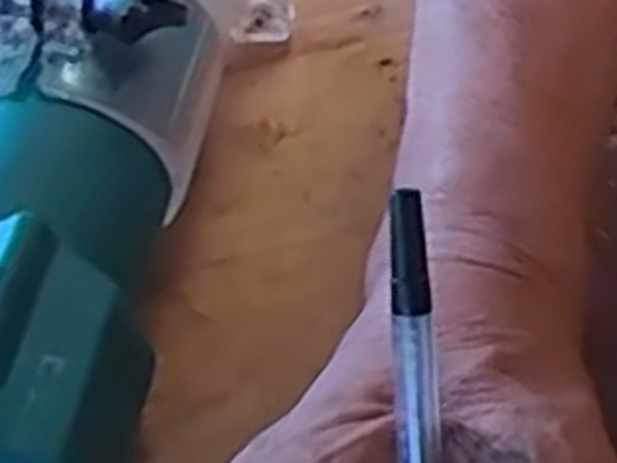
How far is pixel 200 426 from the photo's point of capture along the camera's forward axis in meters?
0.347

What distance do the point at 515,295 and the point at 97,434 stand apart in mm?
107

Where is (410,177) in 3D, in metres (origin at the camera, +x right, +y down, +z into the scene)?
(0.027, -0.014, 0.309)

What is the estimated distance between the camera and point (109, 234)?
339mm

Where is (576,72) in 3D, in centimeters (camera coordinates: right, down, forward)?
(7.0, -4.1, 30.1)

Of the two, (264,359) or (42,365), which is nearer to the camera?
(42,365)

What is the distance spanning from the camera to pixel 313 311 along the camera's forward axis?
1.199ft

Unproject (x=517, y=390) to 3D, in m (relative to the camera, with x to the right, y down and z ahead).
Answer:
(0.044, 0.034, 0.251)

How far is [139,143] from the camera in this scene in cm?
35.5

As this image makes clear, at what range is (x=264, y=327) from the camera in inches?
14.44

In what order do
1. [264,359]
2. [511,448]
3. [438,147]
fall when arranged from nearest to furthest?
1. [511,448]
2. [438,147]
3. [264,359]

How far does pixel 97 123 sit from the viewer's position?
0.350 meters

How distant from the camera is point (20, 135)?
1.127 ft

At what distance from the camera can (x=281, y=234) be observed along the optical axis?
38.9 cm

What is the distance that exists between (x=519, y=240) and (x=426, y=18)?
0.073m

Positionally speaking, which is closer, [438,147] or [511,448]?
[511,448]

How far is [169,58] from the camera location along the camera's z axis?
0.369 m

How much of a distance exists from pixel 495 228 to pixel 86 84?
13.6 cm

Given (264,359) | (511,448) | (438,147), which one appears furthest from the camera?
(264,359)

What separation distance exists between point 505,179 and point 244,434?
11.2cm

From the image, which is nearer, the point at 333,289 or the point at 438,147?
the point at 438,147

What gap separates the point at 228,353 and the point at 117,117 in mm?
76

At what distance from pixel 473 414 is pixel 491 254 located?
4.5 centimetres
